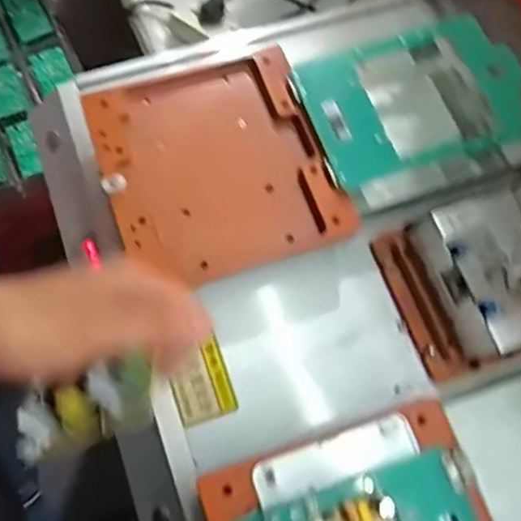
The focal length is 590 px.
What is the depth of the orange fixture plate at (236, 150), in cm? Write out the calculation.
Edges: (108, 199), (315, 136)
Physical span ≈ 19.5 cm
Apparent span = √((315 − 108)² + (199 − 136)²) = 216 px
Depth = focal length × physical span / apparent span = 590 × 19.5 / 216 = 53.3 cm
